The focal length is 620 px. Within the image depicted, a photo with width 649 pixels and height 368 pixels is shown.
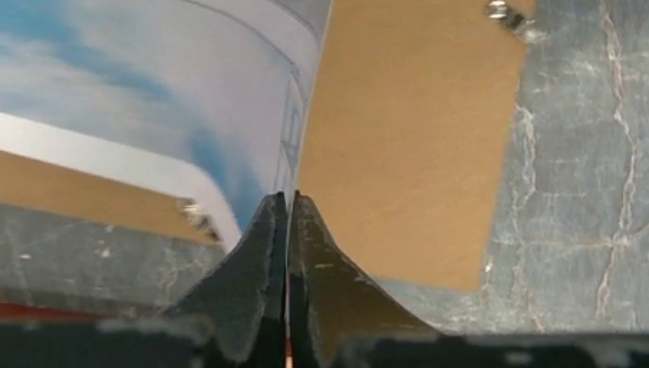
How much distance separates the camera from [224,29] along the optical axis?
23.8cm

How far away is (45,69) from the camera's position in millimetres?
239

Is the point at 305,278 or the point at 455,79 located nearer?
the point at 305,278

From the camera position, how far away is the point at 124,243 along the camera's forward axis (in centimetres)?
25.0

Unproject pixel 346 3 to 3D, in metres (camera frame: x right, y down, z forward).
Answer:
(0.009, -0.071, 0.239)

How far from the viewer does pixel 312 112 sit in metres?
0.24

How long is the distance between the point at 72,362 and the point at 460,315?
9.37 inches

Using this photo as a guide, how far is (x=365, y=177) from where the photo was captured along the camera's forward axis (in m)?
0.25

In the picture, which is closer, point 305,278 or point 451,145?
point 305,278

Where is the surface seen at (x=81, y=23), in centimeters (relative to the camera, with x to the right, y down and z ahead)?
(-9.6, -6.3, 23.6)

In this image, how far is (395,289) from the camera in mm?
255

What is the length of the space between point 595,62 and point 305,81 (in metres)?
0.11

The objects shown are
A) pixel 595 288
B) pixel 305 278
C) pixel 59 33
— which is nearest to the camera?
pixel 305 278

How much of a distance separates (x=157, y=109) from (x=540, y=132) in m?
0.15

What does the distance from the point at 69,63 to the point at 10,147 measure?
0.136ft

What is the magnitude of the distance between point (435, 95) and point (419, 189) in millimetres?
37

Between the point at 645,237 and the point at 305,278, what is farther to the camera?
the point at 645,237

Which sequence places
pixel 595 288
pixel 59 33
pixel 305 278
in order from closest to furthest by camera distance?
1. pixel 305 278
2. pixel 59 33
3. pixel 595 288

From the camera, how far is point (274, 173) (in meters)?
0.25

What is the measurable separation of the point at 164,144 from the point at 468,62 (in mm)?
124

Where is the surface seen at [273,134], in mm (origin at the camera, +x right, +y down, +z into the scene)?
(-20, -20, 245)

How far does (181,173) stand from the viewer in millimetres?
246

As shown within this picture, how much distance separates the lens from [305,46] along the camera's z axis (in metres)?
0.24
